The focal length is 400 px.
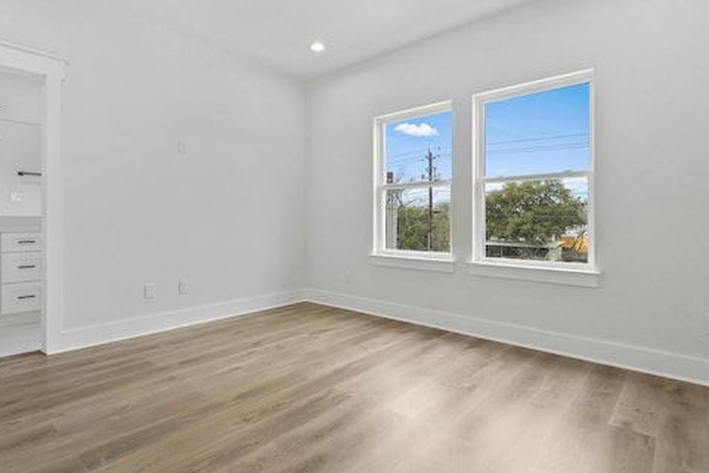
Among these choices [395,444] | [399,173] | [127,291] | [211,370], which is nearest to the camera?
[395,444]

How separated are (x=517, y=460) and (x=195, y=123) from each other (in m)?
3.65

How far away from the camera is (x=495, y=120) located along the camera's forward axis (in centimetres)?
358

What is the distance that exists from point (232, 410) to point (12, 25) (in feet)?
10.2

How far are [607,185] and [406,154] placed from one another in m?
1.87

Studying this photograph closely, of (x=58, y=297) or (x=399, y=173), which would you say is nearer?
(x=58, y=297)

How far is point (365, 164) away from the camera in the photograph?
4421 mm

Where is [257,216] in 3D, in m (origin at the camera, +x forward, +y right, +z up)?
(4.41, -1.10, 0.23)

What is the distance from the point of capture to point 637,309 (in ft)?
9.47

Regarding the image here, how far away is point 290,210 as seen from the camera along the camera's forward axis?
4.78 meters

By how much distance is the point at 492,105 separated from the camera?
360 centimetres

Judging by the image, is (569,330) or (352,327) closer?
(569,330)

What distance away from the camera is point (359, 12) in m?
3.34

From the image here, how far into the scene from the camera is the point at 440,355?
3.10 metres

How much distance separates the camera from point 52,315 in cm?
292

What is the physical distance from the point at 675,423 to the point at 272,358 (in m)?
2.37

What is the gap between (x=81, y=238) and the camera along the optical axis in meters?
3.07

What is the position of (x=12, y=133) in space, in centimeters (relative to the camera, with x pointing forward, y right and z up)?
(422, -385, 115)

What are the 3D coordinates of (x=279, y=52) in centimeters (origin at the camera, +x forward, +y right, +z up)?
(409, -80, 195)

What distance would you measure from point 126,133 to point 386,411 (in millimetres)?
3007

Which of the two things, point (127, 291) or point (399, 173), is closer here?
point (127, 291)

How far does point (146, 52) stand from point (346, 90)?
2103mm

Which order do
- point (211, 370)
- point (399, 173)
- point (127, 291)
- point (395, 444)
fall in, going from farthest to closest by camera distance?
point (399, 173)
point (127, 291)
point (211, 370)
point (395, 444)
